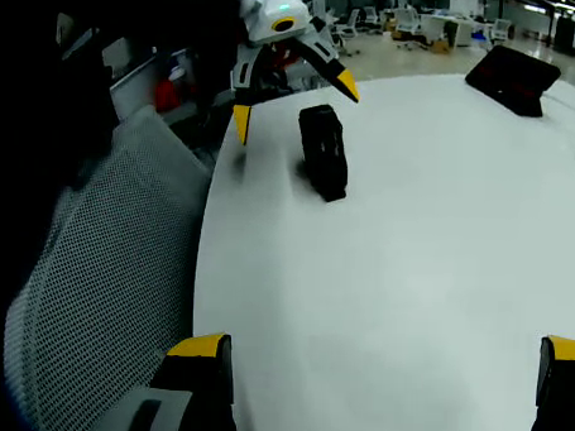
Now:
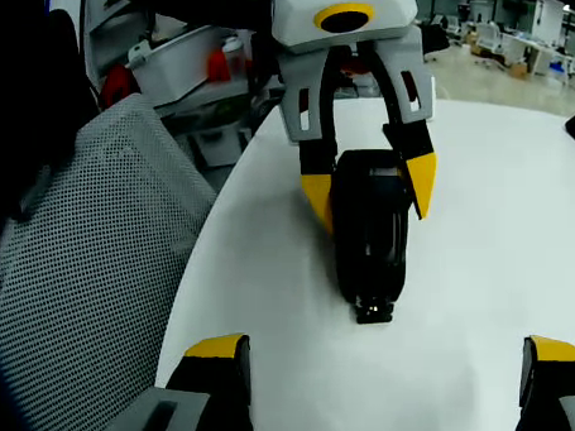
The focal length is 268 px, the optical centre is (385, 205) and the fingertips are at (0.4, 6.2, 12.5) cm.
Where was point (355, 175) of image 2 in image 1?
[309, 117]
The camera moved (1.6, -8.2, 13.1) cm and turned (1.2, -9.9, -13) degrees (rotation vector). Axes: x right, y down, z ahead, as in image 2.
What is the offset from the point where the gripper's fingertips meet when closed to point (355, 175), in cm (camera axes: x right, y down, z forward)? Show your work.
Same point in image 1: (309, 117)
Lens distortion: too large to triangulate
Depth ≈ 14.9 cm
Right of the camera = (x − centre x) × depth ÷ focal length = (355 − 385) × 14.9 ÷ 268 = -1.7 cm
Down from the camera = (y − centre y) × depth ÷ focal length = (175 − 205) × 14.9 ÷ 268 = -1.7 cm
Offset = (right, down, depth) − fingertips = (-1.7, -1.7, 14.9) − (0.4, 6.2, 12.5) = (-2.1, -7.9, 2.4) cm
Between the fingers? no
